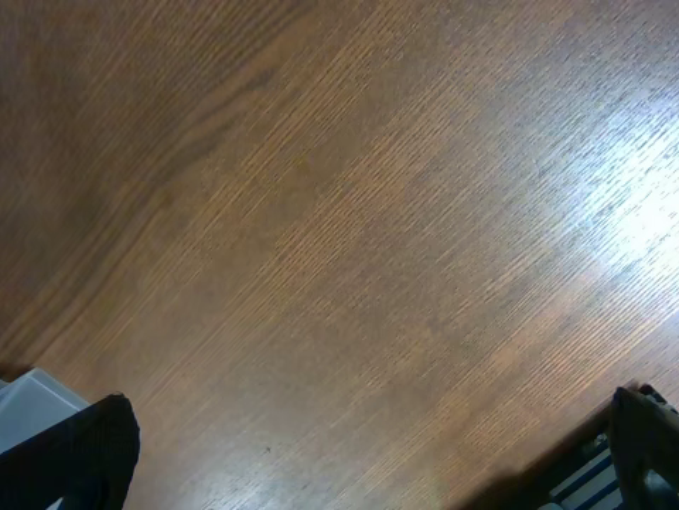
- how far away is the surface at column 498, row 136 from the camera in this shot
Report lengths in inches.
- Approx. 10.3 inches.
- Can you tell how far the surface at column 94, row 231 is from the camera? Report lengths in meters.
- Approx. 0.292 meters.
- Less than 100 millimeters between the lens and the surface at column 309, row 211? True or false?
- False.
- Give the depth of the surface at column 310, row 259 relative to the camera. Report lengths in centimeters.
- Approx. 29.1 centimeters.
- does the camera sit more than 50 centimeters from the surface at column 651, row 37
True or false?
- False.
